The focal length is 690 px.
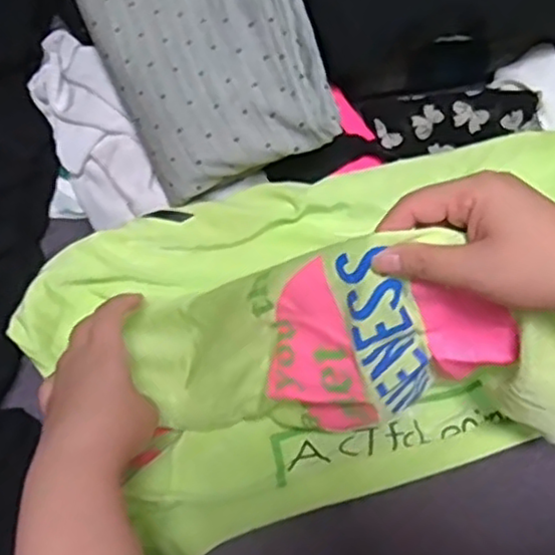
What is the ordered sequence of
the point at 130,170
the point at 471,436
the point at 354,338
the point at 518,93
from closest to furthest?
1. the point at 354,338
2. the point at 471,436
3. the point at 130,170
4. the point at 518,93

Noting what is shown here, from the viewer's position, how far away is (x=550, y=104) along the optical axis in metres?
0.696

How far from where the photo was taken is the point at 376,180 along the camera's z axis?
63.2 cm

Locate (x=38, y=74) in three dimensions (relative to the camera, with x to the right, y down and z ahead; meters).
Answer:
(-0.224, -0.191, 0.677)

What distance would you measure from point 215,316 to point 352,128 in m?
0.238

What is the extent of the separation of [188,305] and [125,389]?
0.099 m

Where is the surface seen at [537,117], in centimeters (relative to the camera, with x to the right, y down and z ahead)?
(26.4, -16.1, 69.2)

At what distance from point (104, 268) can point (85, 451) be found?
22.7 centimetres

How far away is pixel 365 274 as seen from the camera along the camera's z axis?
0.417 metres

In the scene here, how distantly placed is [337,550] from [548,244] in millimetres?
281

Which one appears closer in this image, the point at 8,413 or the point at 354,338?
the point at 354,338

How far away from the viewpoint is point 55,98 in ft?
2.190

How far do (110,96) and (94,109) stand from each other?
20 mm

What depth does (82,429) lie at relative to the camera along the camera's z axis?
41.1cm

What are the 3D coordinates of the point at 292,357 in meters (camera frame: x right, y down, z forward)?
(0.011, 0.057, 0.483)

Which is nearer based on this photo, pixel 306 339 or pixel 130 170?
pixel 306 339

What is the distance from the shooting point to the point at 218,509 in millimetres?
517

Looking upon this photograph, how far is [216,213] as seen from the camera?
0.607m

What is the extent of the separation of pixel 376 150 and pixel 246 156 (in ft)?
0.494

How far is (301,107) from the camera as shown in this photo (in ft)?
1.811

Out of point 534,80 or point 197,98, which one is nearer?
point 197,98

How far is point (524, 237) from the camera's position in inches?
14.41

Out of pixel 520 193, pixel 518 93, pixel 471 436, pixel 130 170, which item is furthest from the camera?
pixel 518 93
